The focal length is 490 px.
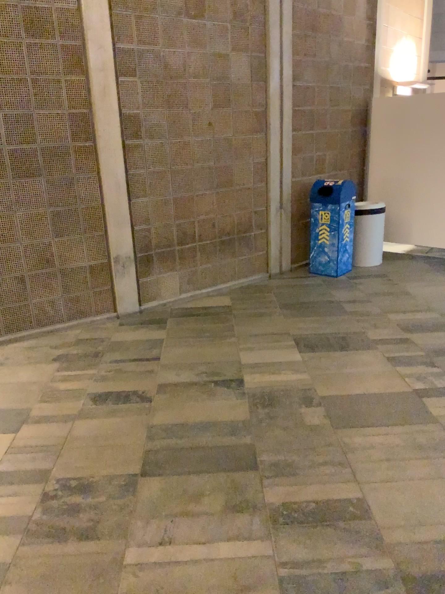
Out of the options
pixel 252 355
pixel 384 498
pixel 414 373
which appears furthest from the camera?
pixel 252 355

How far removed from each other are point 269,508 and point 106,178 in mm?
3080

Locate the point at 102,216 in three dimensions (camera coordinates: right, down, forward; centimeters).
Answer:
(-105, -66, 433)

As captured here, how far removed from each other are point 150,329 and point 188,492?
82.4 inches

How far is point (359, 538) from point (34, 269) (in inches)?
127

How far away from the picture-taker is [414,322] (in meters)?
4.14

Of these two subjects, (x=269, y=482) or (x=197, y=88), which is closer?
(x=269, y=482)

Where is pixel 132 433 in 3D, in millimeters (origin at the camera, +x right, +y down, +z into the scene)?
(-509, 815, 2795)

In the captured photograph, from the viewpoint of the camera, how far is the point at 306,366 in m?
3.50

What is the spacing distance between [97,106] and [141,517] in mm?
3231

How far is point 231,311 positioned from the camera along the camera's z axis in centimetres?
460

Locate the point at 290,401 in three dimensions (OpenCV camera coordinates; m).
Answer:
(0.43, 0.69, 3.06)

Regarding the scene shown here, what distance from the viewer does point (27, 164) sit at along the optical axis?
390 centimetres

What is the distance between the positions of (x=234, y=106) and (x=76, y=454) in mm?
3656

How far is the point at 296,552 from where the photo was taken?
196cm

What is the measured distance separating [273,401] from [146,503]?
1.09 m

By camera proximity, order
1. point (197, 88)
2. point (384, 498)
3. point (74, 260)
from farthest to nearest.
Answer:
point (197, 88) → point (74, 260) → point (384, 498)

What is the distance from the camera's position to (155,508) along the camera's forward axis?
2.23m

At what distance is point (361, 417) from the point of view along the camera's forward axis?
2.84m

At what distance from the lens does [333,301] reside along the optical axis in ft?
15.4

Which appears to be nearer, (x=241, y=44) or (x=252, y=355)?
(x=252, y=355)

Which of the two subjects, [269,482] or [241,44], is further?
[241,44]

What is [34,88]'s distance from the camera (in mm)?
3799
